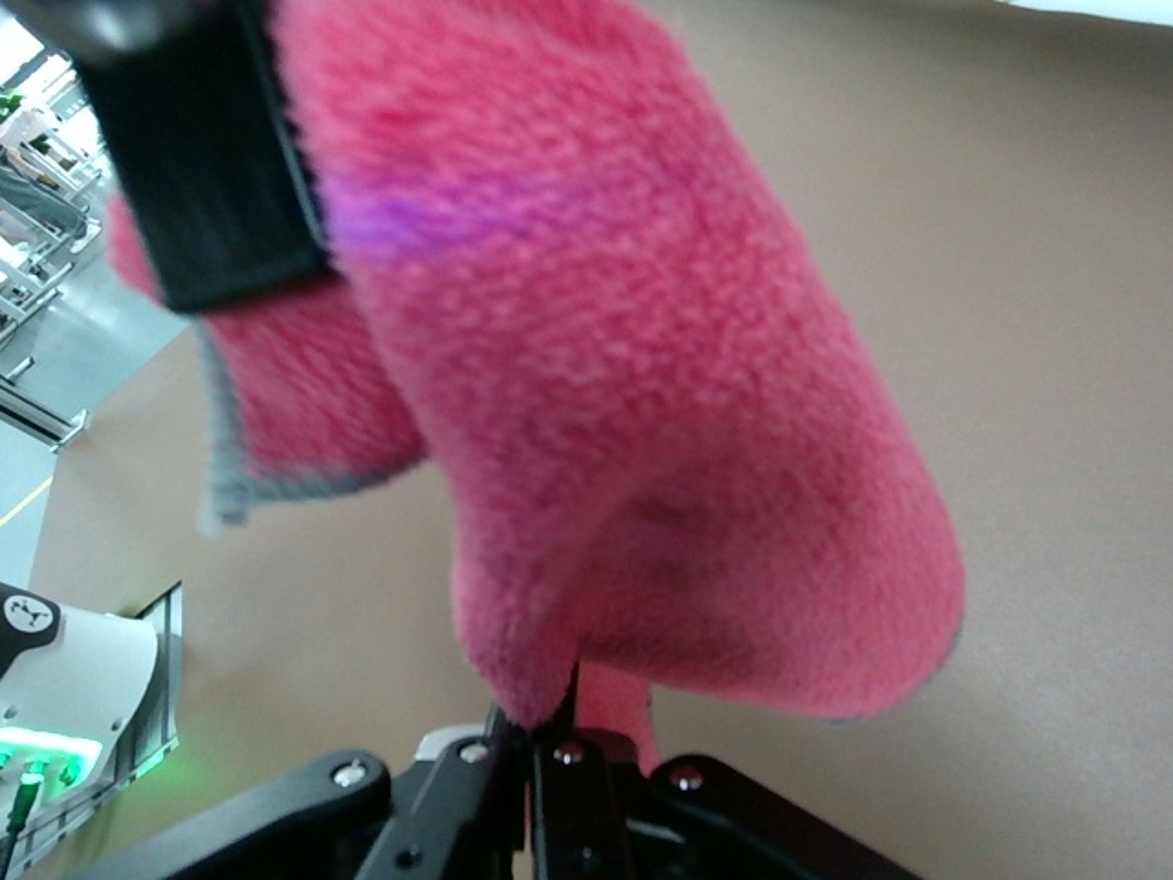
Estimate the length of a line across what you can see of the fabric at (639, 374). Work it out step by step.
Real size ≈ 9.7 cm
Edge pixels: (217, 374), (875, 374)
Size in the image = 875 − 217 = 658 px
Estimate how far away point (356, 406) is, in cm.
10.5
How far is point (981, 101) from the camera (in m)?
0.521
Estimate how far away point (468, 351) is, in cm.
8.9
